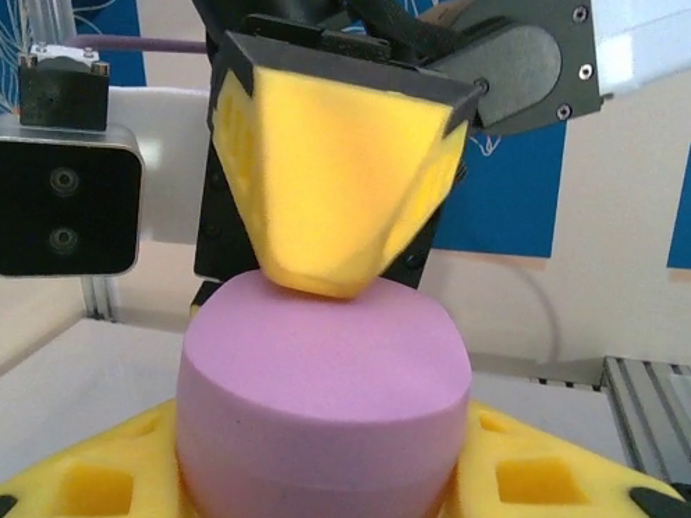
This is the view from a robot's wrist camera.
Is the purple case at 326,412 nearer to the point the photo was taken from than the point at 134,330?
yep

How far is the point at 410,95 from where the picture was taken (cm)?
8.9 cm

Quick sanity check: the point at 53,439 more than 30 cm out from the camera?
yep

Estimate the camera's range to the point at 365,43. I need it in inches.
5.7 in

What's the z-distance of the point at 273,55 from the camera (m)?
0.099 m

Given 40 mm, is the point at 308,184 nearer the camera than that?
nope

